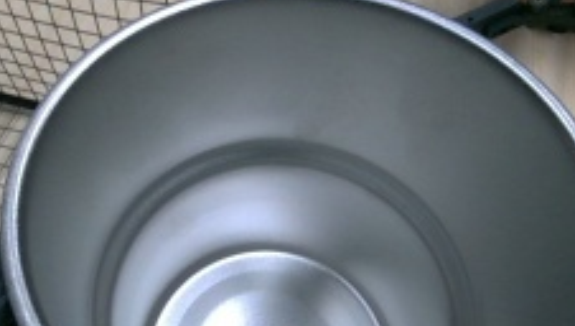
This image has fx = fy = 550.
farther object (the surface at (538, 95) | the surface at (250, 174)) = the surface at (250, 174)
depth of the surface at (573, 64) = 16.0 inches
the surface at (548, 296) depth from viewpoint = 2.9 inches
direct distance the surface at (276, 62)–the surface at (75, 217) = 1.6 inches
